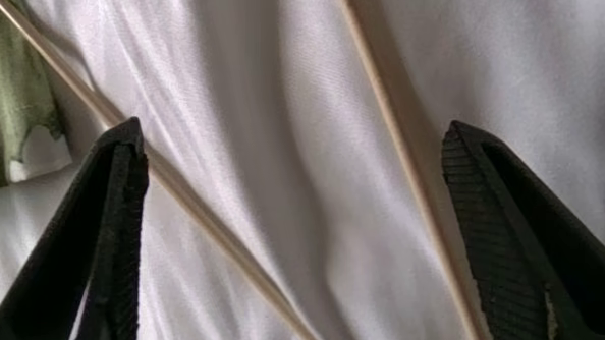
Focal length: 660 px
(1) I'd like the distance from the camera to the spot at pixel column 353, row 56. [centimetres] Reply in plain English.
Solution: The distance between the lens and the spot at pixel column 353, row 56 is 15.1 cm.
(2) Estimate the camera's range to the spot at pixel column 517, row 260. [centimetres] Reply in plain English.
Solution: Looking through the camera, the spot at pixel column 517, row 260 is about 8.9 cm away.
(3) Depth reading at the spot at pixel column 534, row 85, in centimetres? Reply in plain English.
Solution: From the lens, the spot at pixel column 534, row 85 is about 13.7 cm away.
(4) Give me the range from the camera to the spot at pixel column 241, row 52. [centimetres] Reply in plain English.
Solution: The distance between the lens and the spot at pixel column 241, row 52 is 16.5 cm.
